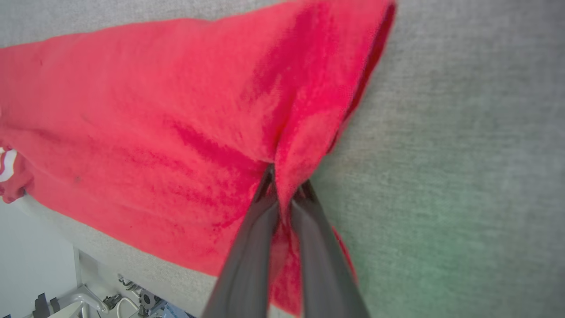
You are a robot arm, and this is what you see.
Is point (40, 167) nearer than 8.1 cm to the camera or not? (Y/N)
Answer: N.
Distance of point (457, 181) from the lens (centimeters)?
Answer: 7.3
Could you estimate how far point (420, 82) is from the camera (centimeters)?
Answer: 7.2
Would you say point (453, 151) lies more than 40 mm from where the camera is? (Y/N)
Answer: Y.
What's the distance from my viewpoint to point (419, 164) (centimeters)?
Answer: 7.7
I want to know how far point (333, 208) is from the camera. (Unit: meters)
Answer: 0.093
